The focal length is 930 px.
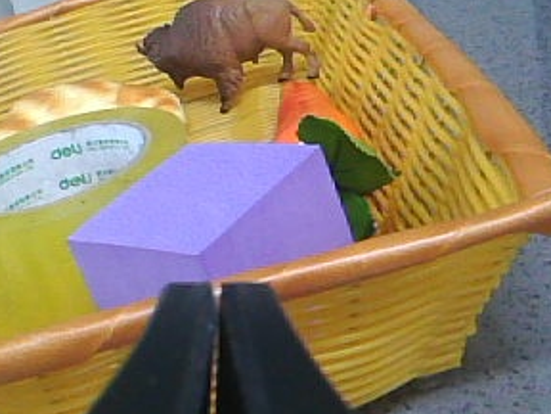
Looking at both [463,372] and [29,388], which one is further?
[463,372]

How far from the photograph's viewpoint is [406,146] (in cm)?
30.8

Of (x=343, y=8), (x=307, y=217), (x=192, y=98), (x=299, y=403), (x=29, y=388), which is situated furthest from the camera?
(x=192, y=98)

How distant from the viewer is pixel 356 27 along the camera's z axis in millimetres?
382

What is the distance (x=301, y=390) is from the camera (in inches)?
3.52

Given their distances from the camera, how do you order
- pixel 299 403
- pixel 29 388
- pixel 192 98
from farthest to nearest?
1. pixel 192 98
2. pixel 29 388
3. pixel 299 403

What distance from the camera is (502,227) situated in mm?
206

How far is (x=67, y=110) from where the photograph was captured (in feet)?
1.368

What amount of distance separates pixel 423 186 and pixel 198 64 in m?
0.163

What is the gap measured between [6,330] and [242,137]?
15.6cm

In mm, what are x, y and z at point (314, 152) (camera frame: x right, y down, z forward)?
(11, -15, 257)

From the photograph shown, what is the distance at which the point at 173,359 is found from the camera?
0.093 m

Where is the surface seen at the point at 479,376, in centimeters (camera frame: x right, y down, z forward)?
(5.5, 4.6, 26.6)

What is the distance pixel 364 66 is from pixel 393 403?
0.149 meters

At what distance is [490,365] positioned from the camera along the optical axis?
10.57 inches

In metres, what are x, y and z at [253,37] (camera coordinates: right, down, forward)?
(-0.010, -0.074, 0.407)

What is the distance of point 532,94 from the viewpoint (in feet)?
1.395

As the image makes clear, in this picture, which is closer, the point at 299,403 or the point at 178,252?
the point at 299,403

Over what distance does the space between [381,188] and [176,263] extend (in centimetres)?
9.9

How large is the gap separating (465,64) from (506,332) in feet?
0.263

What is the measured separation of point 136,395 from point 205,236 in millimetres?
149

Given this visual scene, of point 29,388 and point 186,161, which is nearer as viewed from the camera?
point 29,388

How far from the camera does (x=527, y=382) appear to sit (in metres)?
0.259
